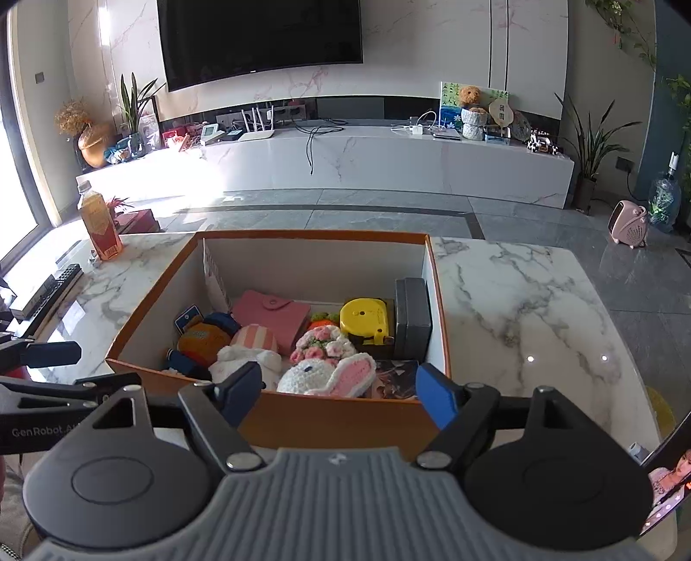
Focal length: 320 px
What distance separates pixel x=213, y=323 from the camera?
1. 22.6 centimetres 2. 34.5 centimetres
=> 2
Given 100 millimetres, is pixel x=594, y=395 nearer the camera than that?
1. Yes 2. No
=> 2
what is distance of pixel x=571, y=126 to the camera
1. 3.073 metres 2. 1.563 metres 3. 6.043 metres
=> 2
